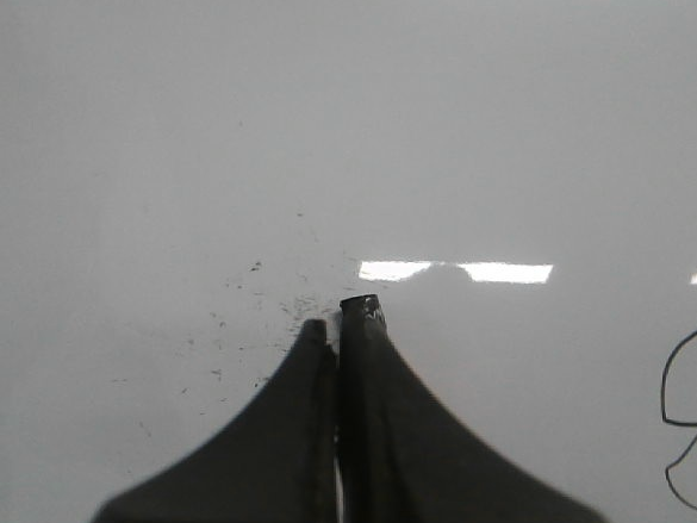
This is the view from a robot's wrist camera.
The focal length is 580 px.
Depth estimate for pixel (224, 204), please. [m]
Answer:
Around 0.354m.
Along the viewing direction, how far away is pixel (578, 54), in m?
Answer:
Around 0.369m.
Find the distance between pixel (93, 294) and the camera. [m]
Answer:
Around 0.347m.
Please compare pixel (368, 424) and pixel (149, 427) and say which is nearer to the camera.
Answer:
Pixel (368, 424).
